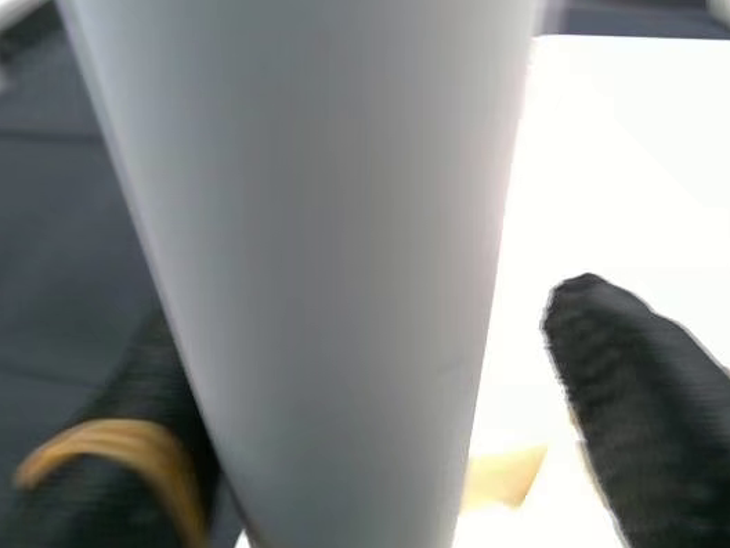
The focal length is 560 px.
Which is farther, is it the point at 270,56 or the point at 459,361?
the point at 459,361

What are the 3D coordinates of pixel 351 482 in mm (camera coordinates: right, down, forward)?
(-1, 24, 65)

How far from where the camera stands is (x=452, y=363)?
6.2 centimetres

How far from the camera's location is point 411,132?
48mm

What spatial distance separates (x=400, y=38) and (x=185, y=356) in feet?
0.128

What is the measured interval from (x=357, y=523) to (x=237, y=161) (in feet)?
0.154

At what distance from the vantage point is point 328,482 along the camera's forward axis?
6.4cm

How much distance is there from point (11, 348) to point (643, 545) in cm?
26.2

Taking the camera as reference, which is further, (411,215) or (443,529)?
(443,529)

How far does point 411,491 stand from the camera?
2.76 inches

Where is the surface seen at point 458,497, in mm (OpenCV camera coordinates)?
(14, 32, 83)

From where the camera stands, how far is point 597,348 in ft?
0.264

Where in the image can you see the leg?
(322, 260)

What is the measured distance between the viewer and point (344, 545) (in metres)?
0.072

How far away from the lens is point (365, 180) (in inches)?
1.94

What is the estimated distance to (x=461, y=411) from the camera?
0.069 m

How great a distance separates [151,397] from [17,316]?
0.795 ft
